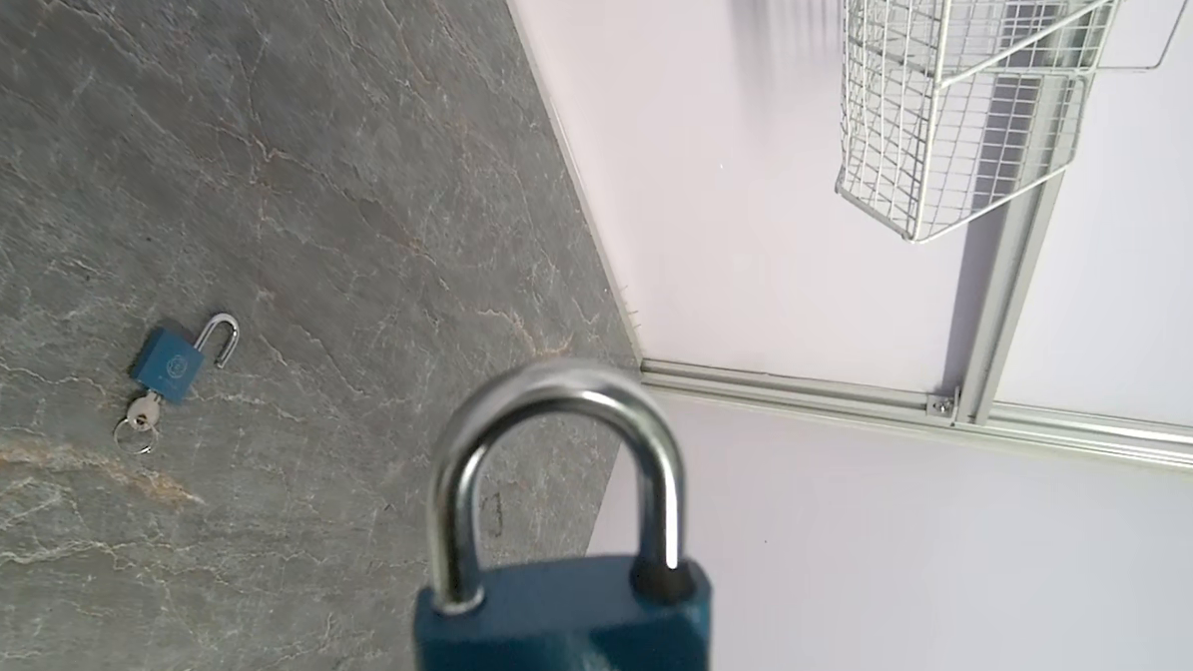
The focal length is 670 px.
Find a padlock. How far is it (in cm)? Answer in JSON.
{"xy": [557, 650], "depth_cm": 7.9}
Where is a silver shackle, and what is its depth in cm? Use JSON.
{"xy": [584, 387], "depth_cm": 7.7}
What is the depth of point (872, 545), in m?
0.758
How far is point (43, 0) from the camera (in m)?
0.255
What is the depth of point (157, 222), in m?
0.302
